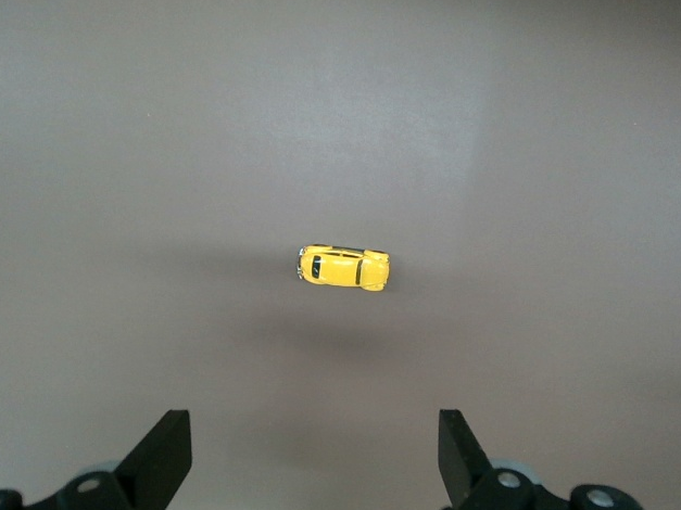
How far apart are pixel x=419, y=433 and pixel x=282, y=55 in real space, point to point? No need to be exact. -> It's about 499 millimeters.
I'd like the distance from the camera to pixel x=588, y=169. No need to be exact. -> I'd estimate 503 millimeters.
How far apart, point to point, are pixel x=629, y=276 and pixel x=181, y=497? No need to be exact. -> My estimate is 654 millimeters.
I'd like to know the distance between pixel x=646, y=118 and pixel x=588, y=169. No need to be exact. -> Approximately 88 millimeters.
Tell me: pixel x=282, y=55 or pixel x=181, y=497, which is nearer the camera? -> Pixel x=282, y=55 is nearer the lens.
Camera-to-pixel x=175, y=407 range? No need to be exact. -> The camera is 542 millimeters from pixel x=175, y=407.
